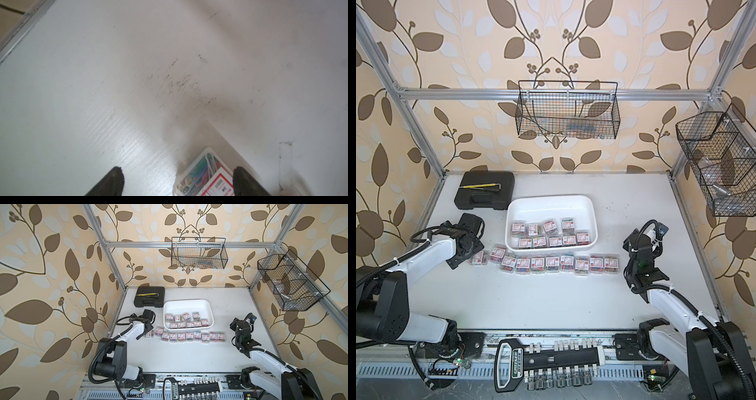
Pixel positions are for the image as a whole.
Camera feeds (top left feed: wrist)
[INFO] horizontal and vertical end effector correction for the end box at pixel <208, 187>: Right: 3 centimetres and down: 3 centimetres
